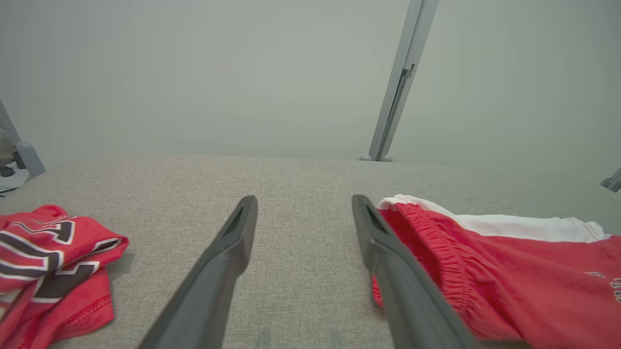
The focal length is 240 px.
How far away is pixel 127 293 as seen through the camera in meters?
0.176

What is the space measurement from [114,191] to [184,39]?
40.8 cm

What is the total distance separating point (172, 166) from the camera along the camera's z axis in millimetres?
348

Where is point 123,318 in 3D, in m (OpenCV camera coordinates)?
(-0.131, 0.093, 0.161)

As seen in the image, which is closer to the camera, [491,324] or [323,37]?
[491,324]

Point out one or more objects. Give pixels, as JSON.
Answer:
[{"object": "jersey", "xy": [43, 252]}, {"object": "garment", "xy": [509, 281]}]

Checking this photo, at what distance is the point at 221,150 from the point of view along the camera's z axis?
66.8 cm

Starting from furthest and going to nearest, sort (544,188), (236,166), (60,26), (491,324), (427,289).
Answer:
(60,26) > (544,188) > (236,166) > (491,324) > (427,289)

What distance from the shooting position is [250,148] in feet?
2.216

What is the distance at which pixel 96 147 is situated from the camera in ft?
2.034

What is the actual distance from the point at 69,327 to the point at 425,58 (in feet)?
2.511

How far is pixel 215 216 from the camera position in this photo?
0.832ft

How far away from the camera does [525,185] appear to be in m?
0.410

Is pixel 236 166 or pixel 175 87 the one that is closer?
pixel 236 166

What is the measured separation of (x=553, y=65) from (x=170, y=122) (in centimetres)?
107.0

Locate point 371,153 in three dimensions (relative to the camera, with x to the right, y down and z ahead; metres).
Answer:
(0.189, -0.103, 0.738)

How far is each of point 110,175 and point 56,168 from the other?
0.110 metres

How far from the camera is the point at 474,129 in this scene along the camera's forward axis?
2.392 ft
